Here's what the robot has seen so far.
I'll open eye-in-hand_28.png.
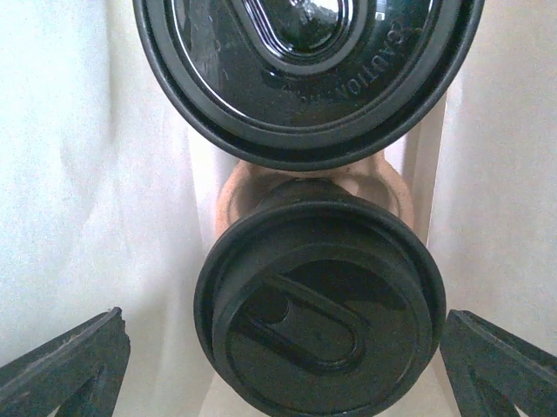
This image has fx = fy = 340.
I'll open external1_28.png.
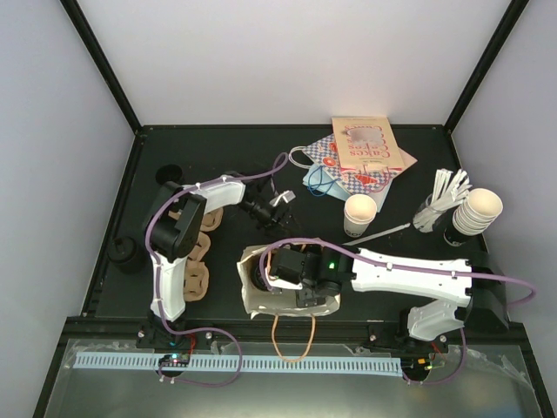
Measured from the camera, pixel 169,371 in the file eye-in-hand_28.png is 23.6 cm away.
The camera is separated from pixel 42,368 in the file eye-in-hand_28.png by 6.3 cm.
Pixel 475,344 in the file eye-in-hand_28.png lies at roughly 7.7 cm from the camera.
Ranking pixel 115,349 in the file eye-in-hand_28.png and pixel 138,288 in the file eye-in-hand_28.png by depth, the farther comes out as pixel 138,288 in the file eye-in-hand_28.png.
